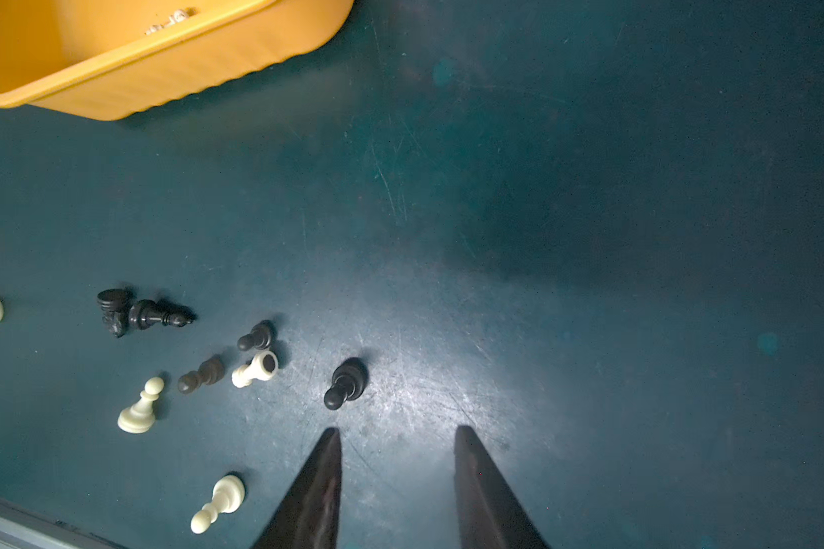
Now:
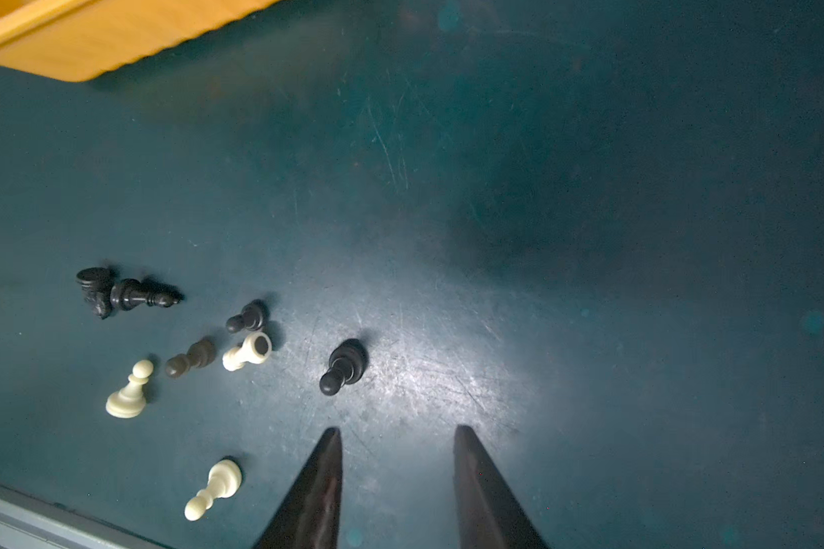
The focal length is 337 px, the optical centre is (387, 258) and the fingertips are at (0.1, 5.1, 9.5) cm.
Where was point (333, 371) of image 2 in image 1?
[336, 387]
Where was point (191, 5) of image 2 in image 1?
[219, 60]
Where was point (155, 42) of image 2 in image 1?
[183, 89]
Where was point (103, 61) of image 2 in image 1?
[135, 104]
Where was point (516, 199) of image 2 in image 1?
[503, 232]
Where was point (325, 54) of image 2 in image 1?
[334, 101]
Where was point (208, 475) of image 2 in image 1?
[213, 490]
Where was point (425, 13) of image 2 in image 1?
[422, 69]
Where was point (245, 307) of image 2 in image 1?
[254, 327]
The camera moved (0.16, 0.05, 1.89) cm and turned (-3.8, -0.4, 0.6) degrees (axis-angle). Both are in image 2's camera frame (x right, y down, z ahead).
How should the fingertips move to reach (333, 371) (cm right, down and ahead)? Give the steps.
In image 1: (336, 387)
Lens distortion: small
With the camera's turn undone = (336, 387) rotated by (3.8, 0.4, -0.6) degrees = (341, 362)
Shift in y = 362 − 371 = -9 px, too small to triangulate
Estimated depth ≈ 17.9 cm
Right of the camera ≈ -2.9 cm
Down from the camera ≈ 5.6 cm
From the fingertips = (right, down, depth) − fingertips = (-2.9, 5.6, 17.9) − (0.1, 5.1, 9.5) = (-3.0, 0.5, 8.4) cm
Between the fingers? no
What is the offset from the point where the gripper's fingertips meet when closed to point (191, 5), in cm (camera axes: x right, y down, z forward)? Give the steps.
In image 1: (219, 60)
Lens distortion: small
With the camera's turn undone = (219, 60) rotated by (3.8, 0.4, -0.6) degrees = (213, 31)
Shift in y = 31 − 5 = 26 px
Pixels from centre = 31 − 258 = -227 px
Depth = (focal length × move down − pixels from centre × move ahead) / shift = (337 × 0.05 − (-227) × 1.89) / 26 = (16.85 − (-429.03)) / 26 = 445.88 / 26 = 17.1 cm
Right of the camera ≈ -10.0 cm
Down from the camera ≈ -12.0 cm
From the fingertips = (right, down, depth) − fingertips = (-10.0, -12.0, 17.1) − (0.1, 5.1, 9.5) = (-10.1, -17.1, 7.6) cm
Between the fingers? no
